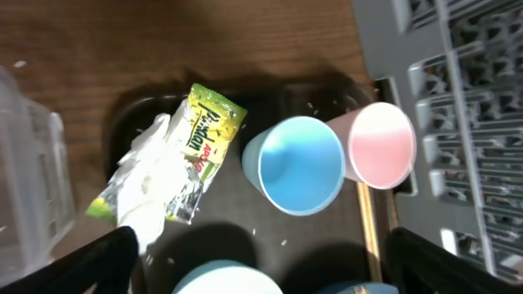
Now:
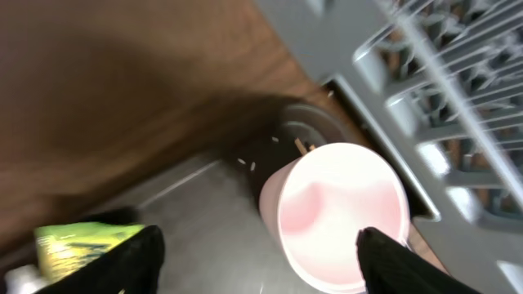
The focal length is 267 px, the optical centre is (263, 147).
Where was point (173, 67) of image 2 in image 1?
[291, 26]
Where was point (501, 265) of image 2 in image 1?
[442, 231]
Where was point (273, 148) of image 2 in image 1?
[331, 106]
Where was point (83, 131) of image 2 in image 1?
[224, 39]
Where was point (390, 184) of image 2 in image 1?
[409, 142]
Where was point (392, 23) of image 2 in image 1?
[444, 54]
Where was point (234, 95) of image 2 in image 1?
[319, 62]
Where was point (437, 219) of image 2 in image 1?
[413, 194]
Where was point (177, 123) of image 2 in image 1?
[280, 62]
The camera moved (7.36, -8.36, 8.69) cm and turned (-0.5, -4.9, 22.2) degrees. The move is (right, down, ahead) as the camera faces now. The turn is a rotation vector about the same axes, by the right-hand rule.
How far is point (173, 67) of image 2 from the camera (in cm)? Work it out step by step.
In image 1: (291, 26)
Lens distortion: small
Without the rotation = (291, 26) rotated by (0.5, 4.9, -22.2) degrees = (265, 17)
Shift in x = 265 - 173 = 92 px
Pixels from centre = 265 - 263 = 2 px
Depth = (focal length * move right - pixels from centre * move ahead) / shift = (267 * 7.36 - 2 * 8.69) / 92 = (1965.12 - 17.38) / 92 = 1947.74 / 92 = 21.2 cm
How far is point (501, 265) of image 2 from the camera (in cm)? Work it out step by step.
In image 1: (442, 231)
Lens distortion: small
Without the rotation = (442, 231) rotated by (0.5, 4.9, -22.2) degrees = (496, 151)
Shift in y = 151 - 265 = -114 px
Pixels from centre = 151 - 147 = 4 px
Depth = (focal length * move down - pixels from centre * move ahead) / shift = (267 * (-8.36) - 4 * 8.69) / (-114) = (-2232.12 - 34.76) / (-114) = -2266.88 / (-114) = 19.9 cm
